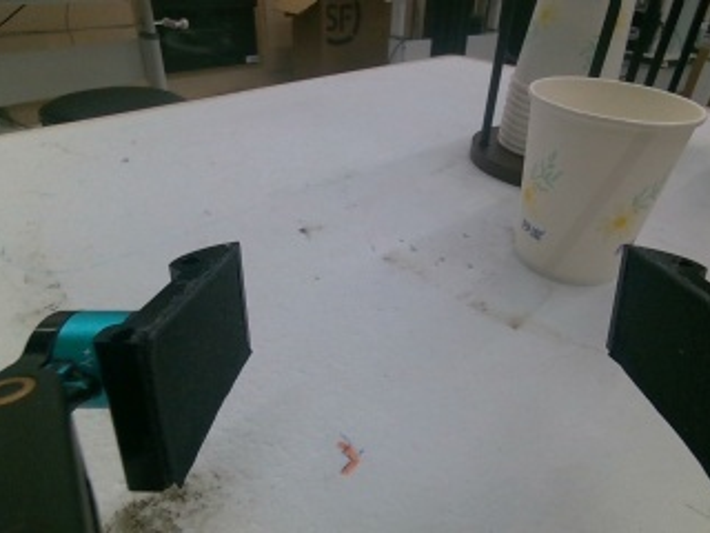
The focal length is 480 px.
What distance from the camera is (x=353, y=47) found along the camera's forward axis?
237.4cm

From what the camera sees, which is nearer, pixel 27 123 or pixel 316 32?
pixel 27 123

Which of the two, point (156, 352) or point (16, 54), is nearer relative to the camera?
point (156, 352)

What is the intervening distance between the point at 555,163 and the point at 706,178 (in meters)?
0.236

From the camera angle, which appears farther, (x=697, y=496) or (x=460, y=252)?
(x=460, y=252)

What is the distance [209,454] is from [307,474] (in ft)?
0.097

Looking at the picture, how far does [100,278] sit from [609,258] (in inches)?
8.90

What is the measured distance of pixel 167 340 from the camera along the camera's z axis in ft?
0.233

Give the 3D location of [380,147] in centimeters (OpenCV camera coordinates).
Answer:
(2.0, -9.1, 36.6)

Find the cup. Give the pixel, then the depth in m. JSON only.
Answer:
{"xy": [597, 178], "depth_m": 0.186}

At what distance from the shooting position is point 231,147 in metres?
0.357

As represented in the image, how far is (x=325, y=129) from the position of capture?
0.397 m

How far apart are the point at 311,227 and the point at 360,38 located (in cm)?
238.1

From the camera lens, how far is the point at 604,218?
196 millimetres

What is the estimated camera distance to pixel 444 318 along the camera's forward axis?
0.198 meters

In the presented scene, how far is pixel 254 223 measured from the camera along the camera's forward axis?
26.2 centimetres

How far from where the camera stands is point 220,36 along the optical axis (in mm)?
2400

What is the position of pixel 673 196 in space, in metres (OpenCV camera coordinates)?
(0.217, -0.048, 0.313)
